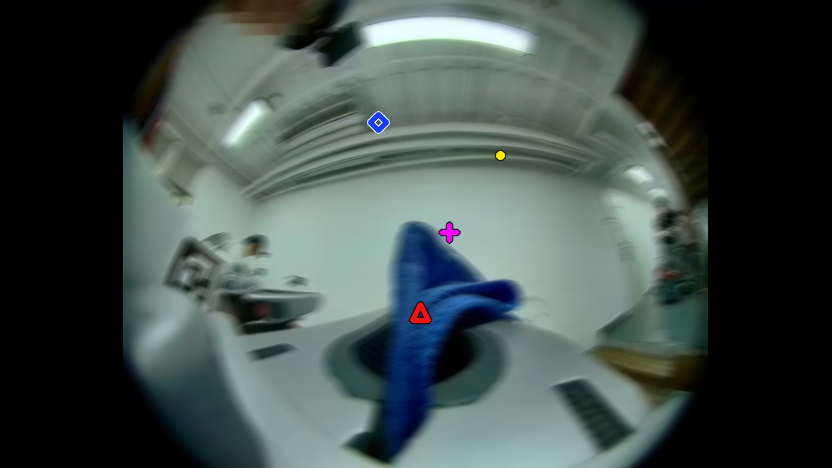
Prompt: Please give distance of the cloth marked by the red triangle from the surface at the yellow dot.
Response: 2.11 m.

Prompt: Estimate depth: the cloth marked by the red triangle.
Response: 0.06 m.

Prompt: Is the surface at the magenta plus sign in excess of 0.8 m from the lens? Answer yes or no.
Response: Yes.

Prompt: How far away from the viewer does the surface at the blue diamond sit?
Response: 1.52 m.

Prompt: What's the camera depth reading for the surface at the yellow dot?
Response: 1.51 m.

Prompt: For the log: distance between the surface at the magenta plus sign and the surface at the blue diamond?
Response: 1.73 m.

